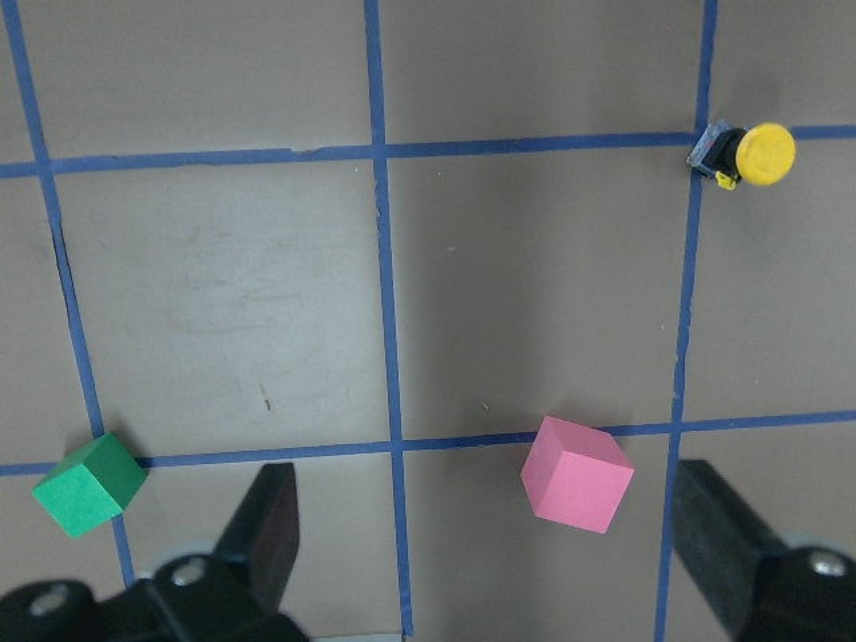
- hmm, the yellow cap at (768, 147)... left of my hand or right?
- Right
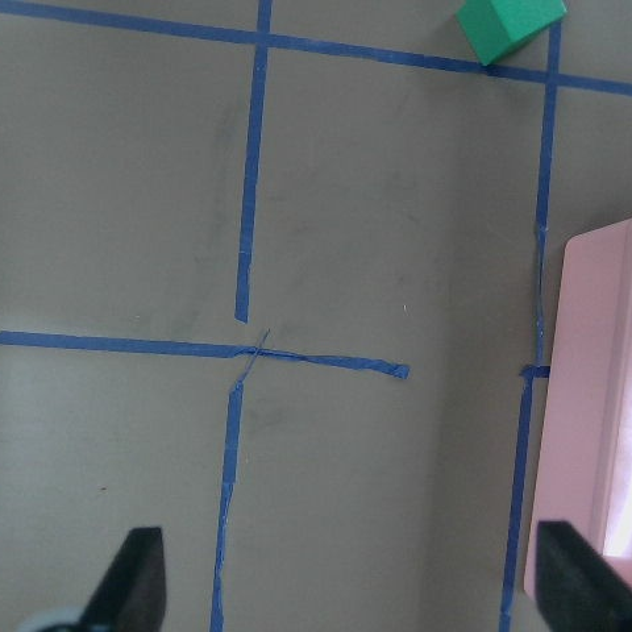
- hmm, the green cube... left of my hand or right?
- Right
